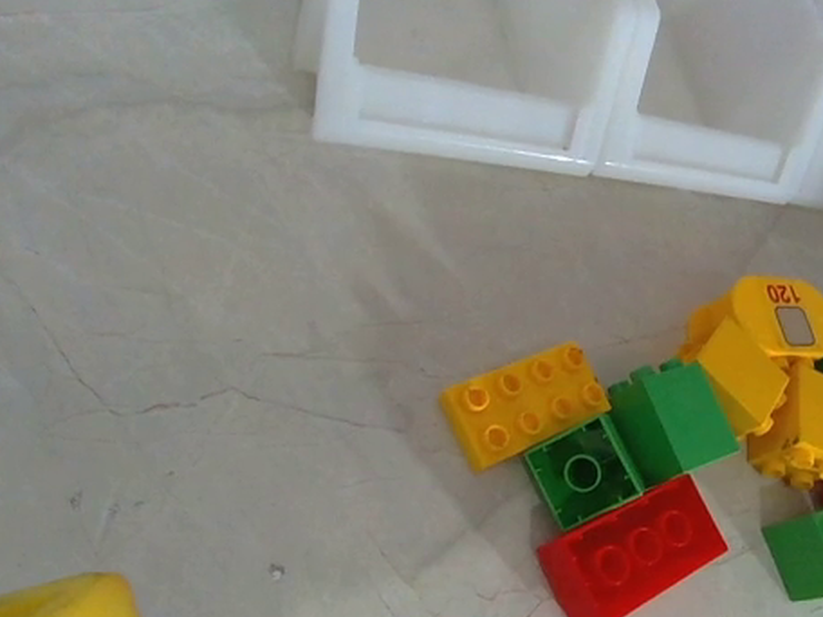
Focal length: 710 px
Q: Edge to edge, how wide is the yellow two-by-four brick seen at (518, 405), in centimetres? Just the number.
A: 2.9
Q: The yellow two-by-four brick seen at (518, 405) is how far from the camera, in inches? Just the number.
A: 10.3
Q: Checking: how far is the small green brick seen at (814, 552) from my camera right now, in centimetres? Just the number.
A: 27.8
